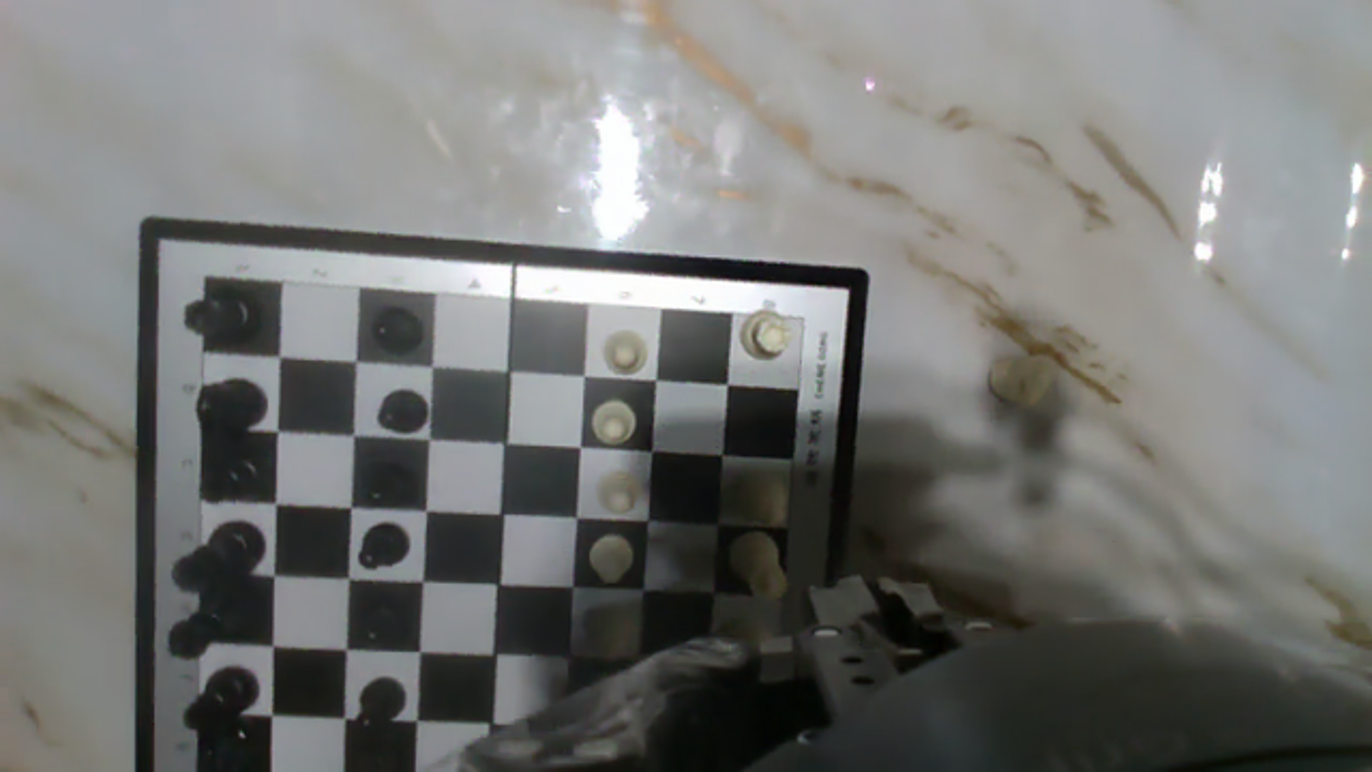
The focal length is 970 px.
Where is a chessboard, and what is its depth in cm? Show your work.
Pixel: (494, 505)
Opposite edges: (139, 494), (844, 529)
Apparent span = sqrt((844 - 139)**2 + (529 - 494)**2) = 706 px
Real span ~ 21.7 cm
Distance from the camera = focal length * real span / apparent span = 970 * 21.7 / 706 = 29.8 cm
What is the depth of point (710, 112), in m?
0.309
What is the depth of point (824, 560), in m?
0.311
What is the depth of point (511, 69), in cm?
30.5
